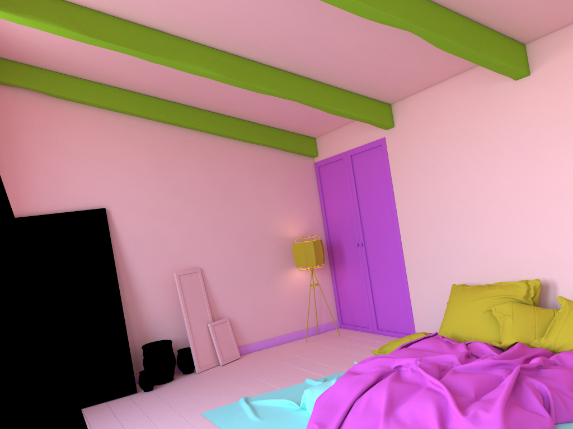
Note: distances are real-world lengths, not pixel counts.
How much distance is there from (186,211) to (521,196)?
406 centimetres

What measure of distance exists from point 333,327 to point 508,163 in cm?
381

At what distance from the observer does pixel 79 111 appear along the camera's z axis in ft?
20.0

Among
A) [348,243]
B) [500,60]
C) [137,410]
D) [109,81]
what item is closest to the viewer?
[500,60]

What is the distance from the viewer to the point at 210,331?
6.44 meters

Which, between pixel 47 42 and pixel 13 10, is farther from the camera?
pixel 47 42

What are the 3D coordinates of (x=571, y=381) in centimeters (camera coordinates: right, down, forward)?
(182, 104, 318)

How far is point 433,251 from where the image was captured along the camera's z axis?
5739 millimetres

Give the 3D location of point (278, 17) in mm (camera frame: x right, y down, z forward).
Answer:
(-66, -1777, 4345)

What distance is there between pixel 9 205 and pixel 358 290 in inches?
233

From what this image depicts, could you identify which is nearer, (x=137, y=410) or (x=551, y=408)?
(x=551, y=408)

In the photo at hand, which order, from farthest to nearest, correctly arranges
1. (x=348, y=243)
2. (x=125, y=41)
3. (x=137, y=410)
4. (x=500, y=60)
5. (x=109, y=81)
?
(x=348, y=243) > (x=109, y=81) > (x=137, y=410) > (x=125, y=41) > (x=500, y=60)

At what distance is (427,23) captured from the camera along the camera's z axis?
3.89 meters

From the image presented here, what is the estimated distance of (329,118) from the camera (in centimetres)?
668

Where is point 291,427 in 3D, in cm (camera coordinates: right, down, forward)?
(4, 169, 403)

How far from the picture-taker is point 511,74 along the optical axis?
4.48m

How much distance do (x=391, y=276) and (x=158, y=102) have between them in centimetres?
378

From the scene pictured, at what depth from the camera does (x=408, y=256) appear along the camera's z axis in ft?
20.0

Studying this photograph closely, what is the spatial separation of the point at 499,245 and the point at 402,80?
2019mm

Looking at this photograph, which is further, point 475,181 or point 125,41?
point 475,181

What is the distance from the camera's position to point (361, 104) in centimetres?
583

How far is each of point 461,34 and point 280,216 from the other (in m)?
3.87

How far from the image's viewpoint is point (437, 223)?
563cm
